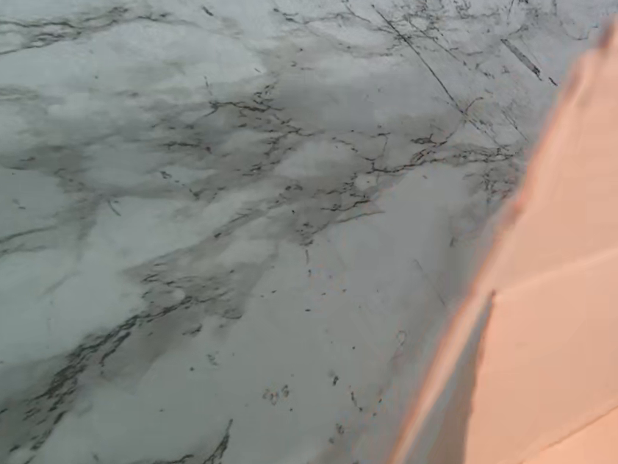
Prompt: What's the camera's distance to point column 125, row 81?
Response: 273 mm

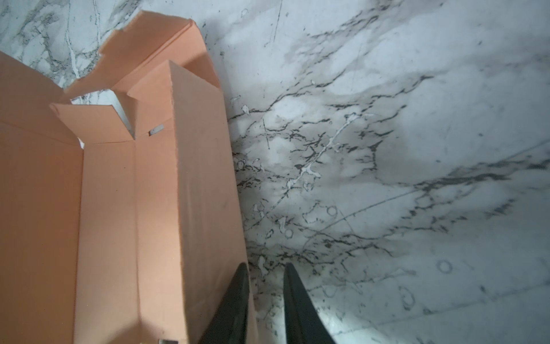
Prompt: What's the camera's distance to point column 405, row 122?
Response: 101 mm

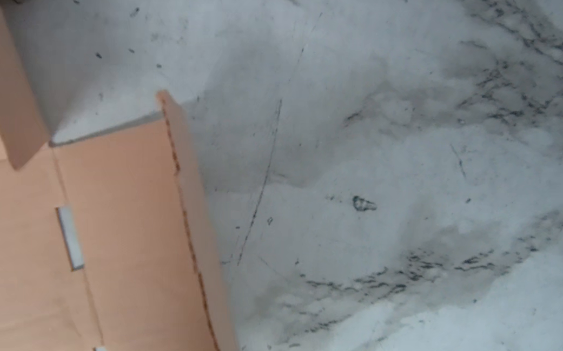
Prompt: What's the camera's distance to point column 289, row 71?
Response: 127 mm

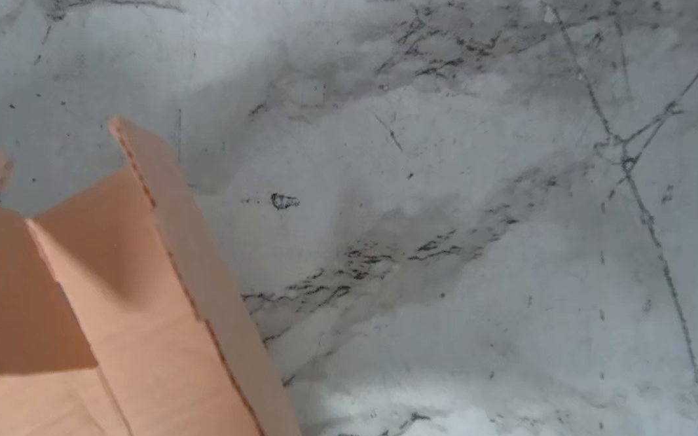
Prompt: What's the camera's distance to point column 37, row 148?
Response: 140 mm

